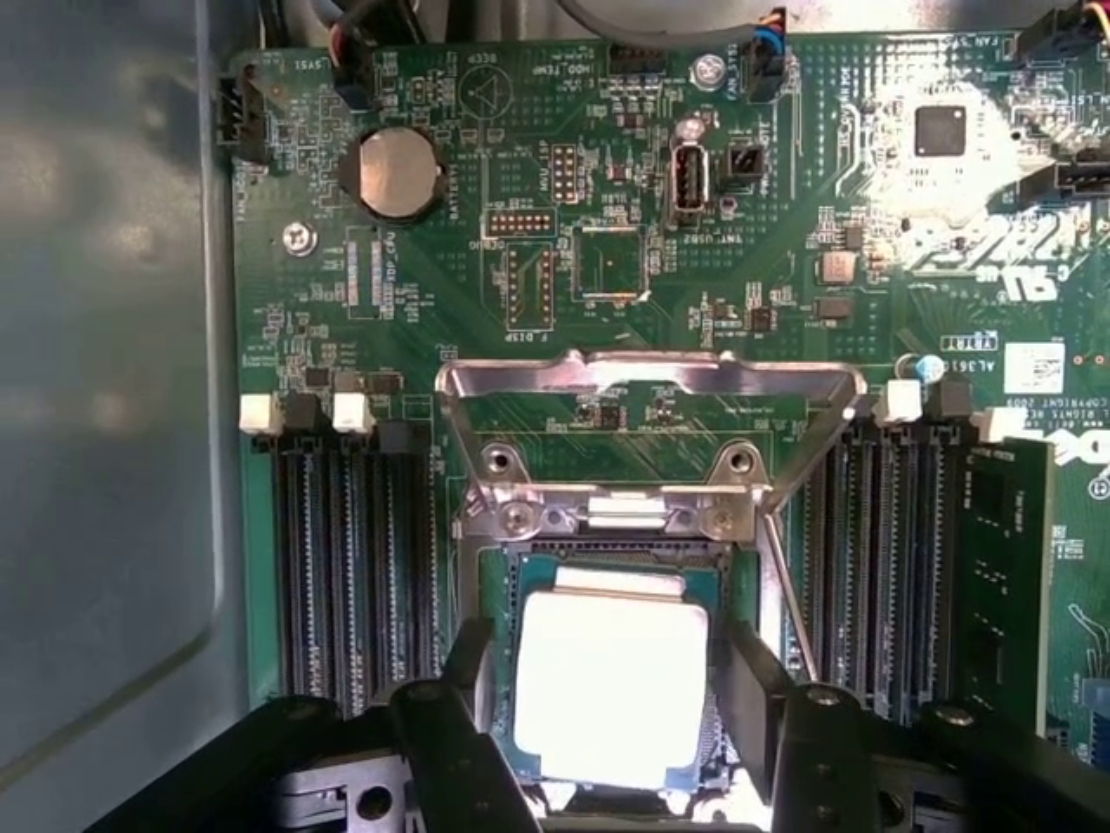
**Question:** Would the cpu make it through a 100 mm-wide passage?
**Answer:** yep

**Question:** How far are the motherboard seen at [521, 209] and the cpu seen at [609, 688] from each other? Roughly is fine. Answer in a sentence.
**Answer:** A string stretched from the motherboard to the cpu would measure 112 mm.

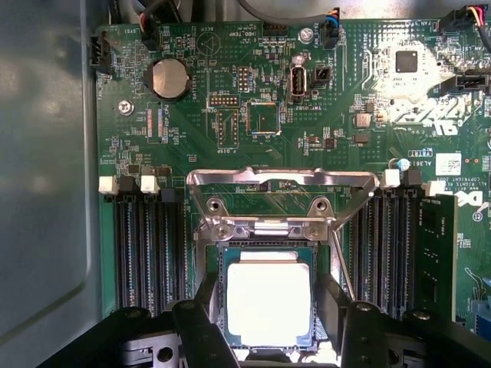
**Question:** How far are the memory stick seen at [437, 254] and the motherboard seen at [261, 115] from each other? Roughly is fine. Answer in a sentence.
**Answer:** A string stretched from the memory stick to the motherboard would measure 107 mm.

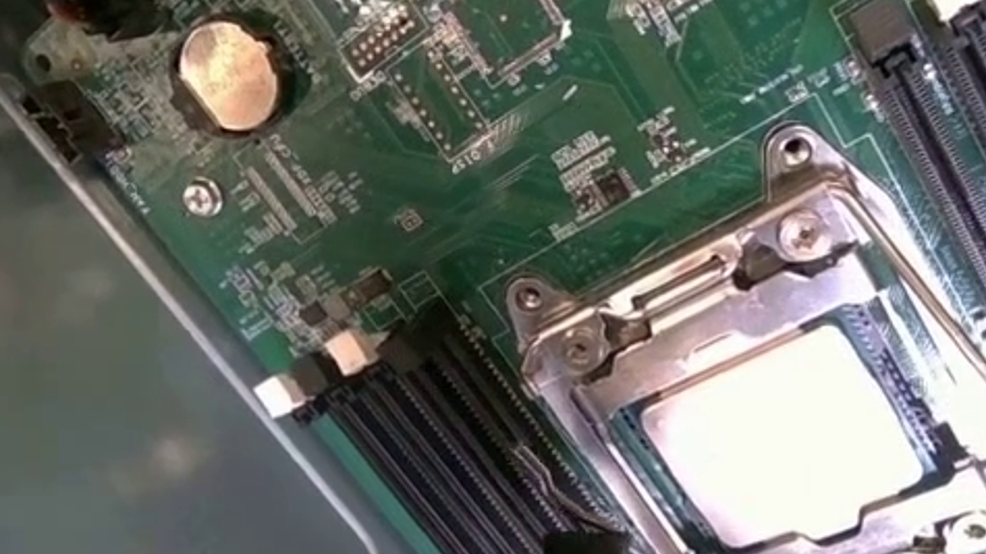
**Question:** How far are the green motherboard seen at [484, 7] and the coin battery seen at [229, 75] from each other? Roughly is fine. Answer in a sentence.
**Answer:** A string stretched from the green motherboard to the coin battery would measure 49 mm.

